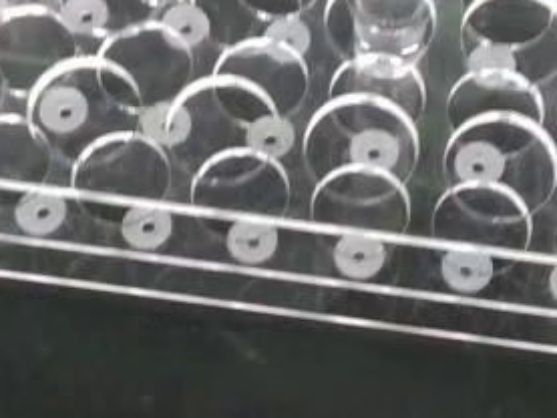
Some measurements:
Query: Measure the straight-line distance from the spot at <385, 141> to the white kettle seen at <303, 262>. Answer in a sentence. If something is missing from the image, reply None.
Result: None
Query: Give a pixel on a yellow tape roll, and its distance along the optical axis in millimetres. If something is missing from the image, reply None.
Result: None
Query: Where in the image do you see a rack, and how far from the camera (in millimetres)? If something is missing from the image, reply None.
Result: <533, 296>, 269 millimetres
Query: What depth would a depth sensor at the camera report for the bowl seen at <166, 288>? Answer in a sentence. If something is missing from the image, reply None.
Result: None
